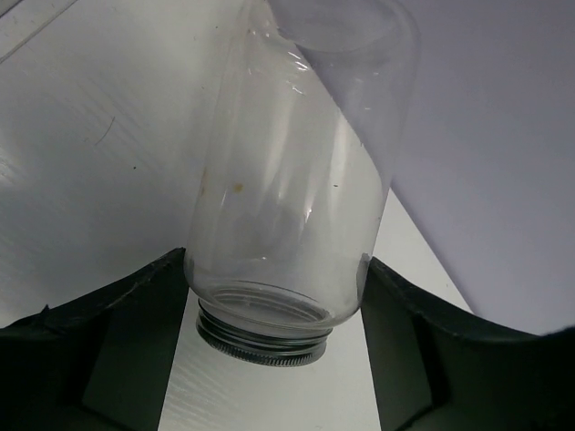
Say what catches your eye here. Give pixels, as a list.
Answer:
- clear jar (289,179)

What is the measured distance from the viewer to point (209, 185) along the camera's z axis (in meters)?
0.160

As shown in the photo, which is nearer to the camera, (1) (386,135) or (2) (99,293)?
(2) (99,293)

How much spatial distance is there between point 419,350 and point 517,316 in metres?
0.256

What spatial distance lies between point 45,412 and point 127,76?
0.378ft

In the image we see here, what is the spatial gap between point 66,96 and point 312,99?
10.7cm

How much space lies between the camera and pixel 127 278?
0.359 feet

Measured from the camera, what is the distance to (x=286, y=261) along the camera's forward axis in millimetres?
164

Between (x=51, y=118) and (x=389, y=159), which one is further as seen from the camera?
(x=389, y=159)

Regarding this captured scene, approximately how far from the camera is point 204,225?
0.519 ft

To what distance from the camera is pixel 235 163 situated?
0.534 feet

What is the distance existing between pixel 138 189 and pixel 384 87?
0.141 metres

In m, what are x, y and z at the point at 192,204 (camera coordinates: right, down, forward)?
(-0.042, -0.005, 0.158)

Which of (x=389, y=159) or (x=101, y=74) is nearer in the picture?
(x=101, y=74)

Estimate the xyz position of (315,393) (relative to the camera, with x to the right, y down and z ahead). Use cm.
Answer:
(1.7, 10.8, 21.5)

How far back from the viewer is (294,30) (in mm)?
173

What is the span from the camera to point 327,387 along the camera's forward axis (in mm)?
220

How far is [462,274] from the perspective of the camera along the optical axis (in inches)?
10.91
